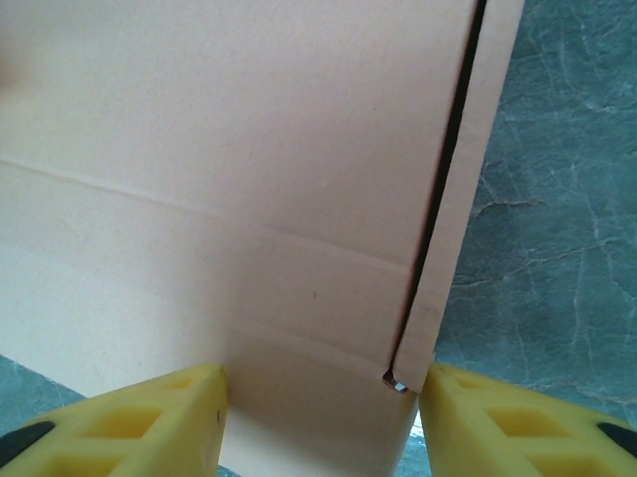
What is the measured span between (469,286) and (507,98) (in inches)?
2.07

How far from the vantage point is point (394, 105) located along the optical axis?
0.081 meters

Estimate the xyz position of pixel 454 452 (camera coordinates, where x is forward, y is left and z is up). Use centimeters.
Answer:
(7.1, -2.4, -4.0)

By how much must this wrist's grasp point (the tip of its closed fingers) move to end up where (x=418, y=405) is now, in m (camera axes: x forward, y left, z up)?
(0.001, -0.023, -0.006)

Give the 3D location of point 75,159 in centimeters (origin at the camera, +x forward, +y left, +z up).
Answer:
(11.3, 7.2, 2.2)

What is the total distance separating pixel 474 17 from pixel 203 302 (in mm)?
87

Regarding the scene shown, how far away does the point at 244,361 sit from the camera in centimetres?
9.4

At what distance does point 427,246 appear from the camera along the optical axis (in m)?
0.079

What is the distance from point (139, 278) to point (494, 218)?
0.322 ft

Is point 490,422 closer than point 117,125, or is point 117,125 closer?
point 490,422

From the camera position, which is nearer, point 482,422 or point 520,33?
point 482,422

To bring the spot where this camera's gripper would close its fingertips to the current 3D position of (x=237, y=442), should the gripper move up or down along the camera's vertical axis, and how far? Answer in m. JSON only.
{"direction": "down", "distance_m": 0.017}

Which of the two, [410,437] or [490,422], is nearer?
[490,422]

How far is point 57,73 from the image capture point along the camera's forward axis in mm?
116

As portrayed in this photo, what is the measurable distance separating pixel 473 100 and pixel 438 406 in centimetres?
6.2

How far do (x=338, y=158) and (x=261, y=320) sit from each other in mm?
42

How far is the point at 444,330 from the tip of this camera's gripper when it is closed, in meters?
0.042

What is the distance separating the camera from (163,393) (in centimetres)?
7.4

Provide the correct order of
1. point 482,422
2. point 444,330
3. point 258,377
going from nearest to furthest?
point 482,422
point 258,377
point 444,330

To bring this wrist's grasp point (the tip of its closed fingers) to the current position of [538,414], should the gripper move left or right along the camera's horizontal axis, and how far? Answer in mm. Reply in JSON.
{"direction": "right", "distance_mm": 38}

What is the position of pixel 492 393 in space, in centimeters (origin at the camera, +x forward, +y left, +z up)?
(7.3, -3.2, -3.0)

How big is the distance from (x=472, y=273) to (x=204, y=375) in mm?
76

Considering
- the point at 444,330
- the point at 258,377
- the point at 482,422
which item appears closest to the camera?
the point at 482,422

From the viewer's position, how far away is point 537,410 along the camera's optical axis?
0.226 feet

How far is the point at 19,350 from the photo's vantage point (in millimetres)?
125

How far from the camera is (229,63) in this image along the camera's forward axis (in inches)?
3.73

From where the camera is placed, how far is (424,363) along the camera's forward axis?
0.265 ft
